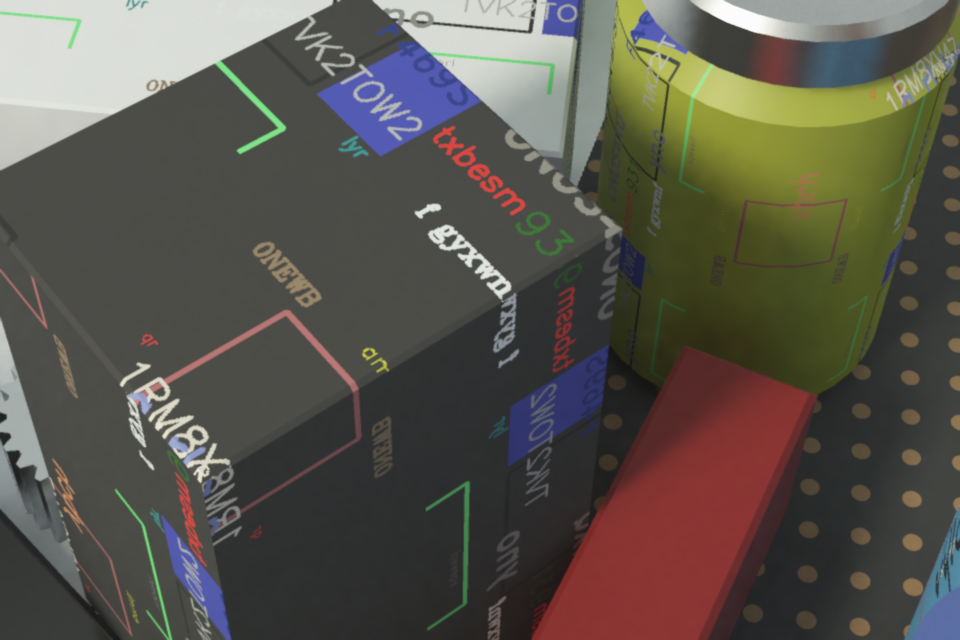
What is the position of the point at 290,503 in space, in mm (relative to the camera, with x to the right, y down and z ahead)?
(-27, 26, 258)

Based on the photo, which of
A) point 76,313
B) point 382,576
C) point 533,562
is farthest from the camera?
point 533,562

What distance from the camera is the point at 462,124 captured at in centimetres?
28.0

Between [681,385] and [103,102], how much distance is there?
0.12m

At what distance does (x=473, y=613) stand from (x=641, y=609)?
0.03 m

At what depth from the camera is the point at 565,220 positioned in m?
0.27

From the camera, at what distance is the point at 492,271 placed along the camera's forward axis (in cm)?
26.2

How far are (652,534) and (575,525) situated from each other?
0.01 m

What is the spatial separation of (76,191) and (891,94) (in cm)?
14.6

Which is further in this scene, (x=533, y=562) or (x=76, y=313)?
(x=533, y=562)

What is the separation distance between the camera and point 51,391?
29.0 centimetres

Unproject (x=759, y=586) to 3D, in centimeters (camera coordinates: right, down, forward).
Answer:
(5.7, 5.4, 37.1)

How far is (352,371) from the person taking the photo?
0.25 m

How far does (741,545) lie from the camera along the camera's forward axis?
32.7 cm

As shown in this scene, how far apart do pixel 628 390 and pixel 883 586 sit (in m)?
0.07

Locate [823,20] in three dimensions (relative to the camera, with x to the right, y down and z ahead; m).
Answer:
(0.059, -0.051, 0.312)

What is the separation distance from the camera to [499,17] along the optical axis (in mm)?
367

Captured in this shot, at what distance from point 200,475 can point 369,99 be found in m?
0.07

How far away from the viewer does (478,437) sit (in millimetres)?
282

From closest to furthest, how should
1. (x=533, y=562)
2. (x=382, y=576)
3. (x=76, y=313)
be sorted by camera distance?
(x=76, y=313), (x=382, y=576), (x=533, y=562)

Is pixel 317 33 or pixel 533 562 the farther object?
pixel 533 562

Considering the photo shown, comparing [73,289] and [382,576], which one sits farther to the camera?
[382,576]

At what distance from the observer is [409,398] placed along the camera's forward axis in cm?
26.0
